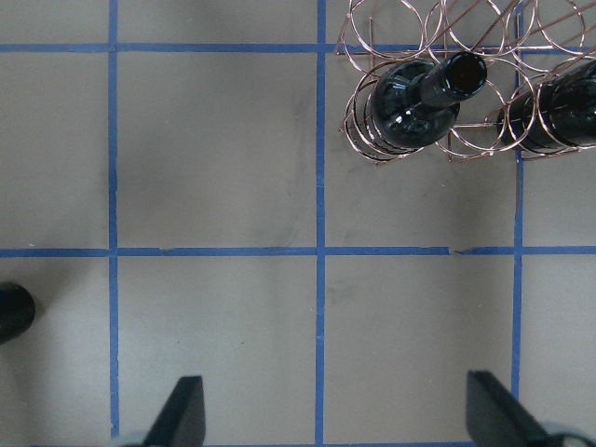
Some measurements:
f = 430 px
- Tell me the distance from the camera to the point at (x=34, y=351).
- Depth: 505 mm.
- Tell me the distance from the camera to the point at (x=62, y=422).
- Depth: 509 mm.
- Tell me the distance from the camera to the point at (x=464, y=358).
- Depth: 517 mm.
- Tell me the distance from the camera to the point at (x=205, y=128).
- Depth: 500 mm.
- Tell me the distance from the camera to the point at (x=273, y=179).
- Depth: 504 mm.
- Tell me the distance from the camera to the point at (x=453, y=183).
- Depth: 510 mm.
